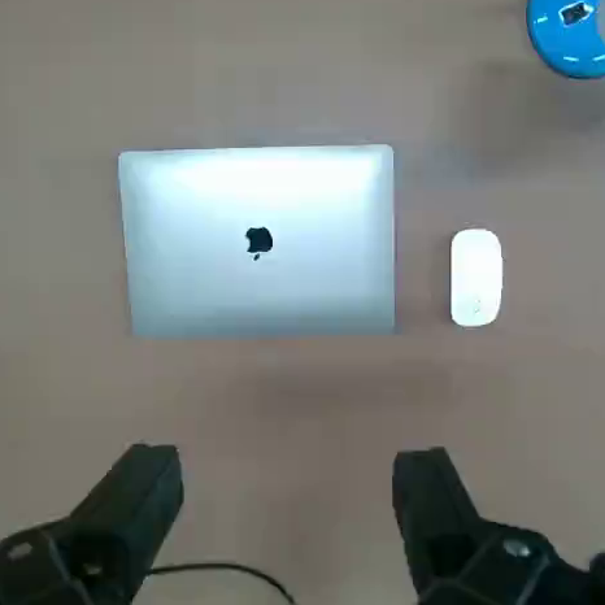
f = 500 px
Would the claim 'the white mouse sits to the left of the laptop from the camera's view' be a mistake?
A: yes B: no
A
Which of the white mouse or the laptop would a right-to-left scan of the image pass over second?
A: the white mouse B: the laptop
B
True or false: the laptop is not smaller than the white mouse in real life?
A: false B: true
B
To photograph it on a seamless paper sweep, which of the white mouse or the laptop would need the shorter sheet?
A: the laptop B: the white mouse
B
